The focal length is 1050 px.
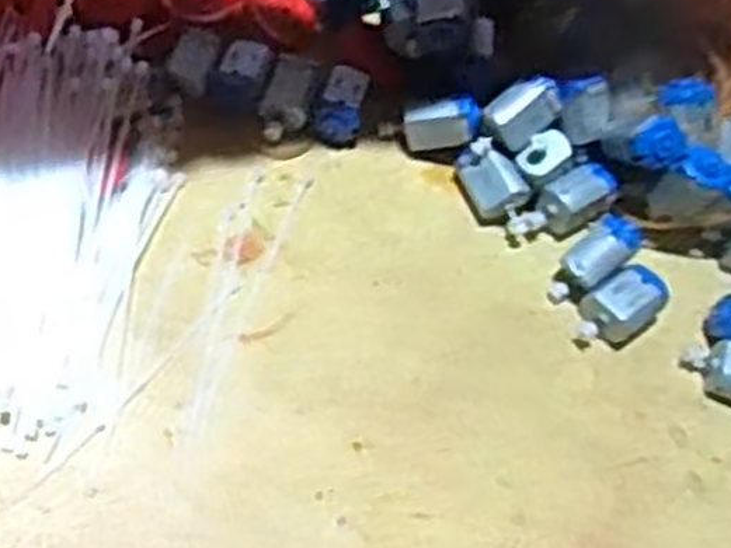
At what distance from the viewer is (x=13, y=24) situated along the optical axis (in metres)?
0.363

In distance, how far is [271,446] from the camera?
0.350m

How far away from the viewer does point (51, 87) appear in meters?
0.367

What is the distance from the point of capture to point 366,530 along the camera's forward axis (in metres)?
0.347

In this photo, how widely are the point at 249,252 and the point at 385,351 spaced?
5.9 cm

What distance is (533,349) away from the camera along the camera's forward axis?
0.396 meters

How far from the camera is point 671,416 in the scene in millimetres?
399

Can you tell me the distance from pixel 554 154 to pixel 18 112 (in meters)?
0.196

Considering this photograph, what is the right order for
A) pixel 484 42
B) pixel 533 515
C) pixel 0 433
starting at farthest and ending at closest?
pixel 484 42 → pixel 533 515 → pixel 0 433

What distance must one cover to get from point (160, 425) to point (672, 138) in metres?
0.205

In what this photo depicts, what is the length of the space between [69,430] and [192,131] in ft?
0.409

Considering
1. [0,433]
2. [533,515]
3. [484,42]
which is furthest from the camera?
[484,42]

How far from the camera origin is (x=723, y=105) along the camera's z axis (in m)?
0.420

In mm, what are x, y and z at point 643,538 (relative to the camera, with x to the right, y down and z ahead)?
(87, 86, 374)

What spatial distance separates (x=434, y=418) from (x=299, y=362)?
0.160 feet

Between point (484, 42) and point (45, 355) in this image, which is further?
point (484, 42)

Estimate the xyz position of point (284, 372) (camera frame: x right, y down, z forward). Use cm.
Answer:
(-2.9, 3.3, 36.3)

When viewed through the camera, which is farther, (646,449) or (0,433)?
(646,449)

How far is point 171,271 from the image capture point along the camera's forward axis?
14.47 inches

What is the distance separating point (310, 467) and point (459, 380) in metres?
0.064

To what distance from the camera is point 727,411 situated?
0.405 m

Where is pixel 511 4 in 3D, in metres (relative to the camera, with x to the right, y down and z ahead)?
(0.054, -0.105, 0.420)

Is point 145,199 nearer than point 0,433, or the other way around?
point 0,433
